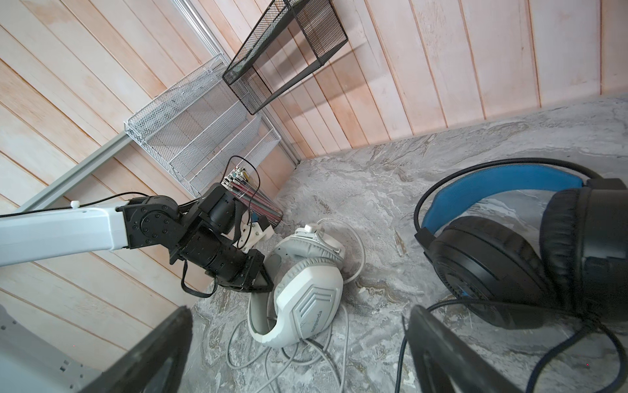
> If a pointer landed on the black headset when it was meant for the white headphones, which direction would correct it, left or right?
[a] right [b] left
b
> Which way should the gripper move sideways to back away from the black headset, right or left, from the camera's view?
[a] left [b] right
a
